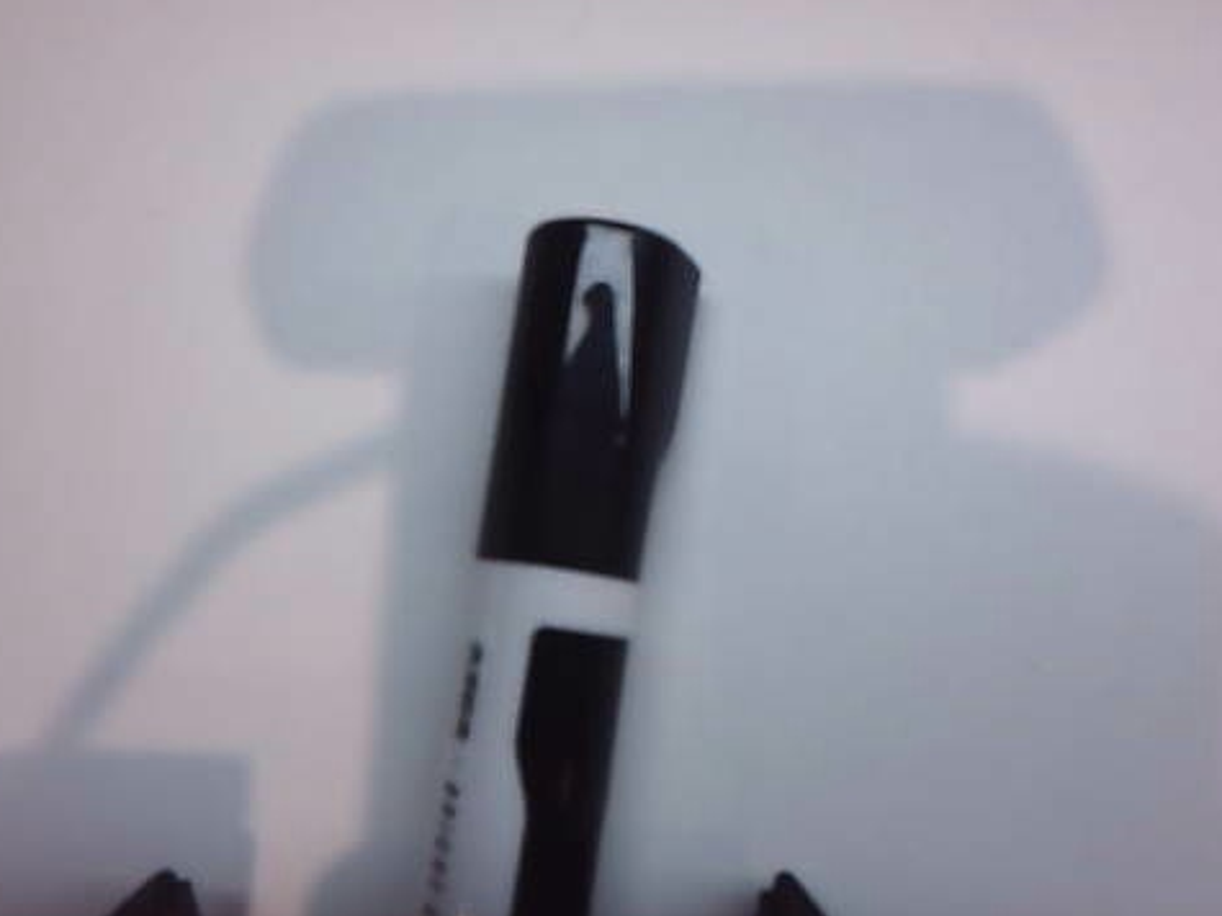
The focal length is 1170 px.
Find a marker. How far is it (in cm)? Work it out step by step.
Pixel: (605, 304)
Edge pixels: (469, 649), (624, 673)
Apparent size = sqrt((624 - 469)**2 + (673 - 649)**2) = 157 px
True size ~ 1.4 cm
Distance = focal length * true size / apparent size = 1170 * 1.4 / 157 = 10.4 cm
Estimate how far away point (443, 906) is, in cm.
10.0
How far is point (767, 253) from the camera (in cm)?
11.9
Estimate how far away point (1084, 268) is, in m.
0.12
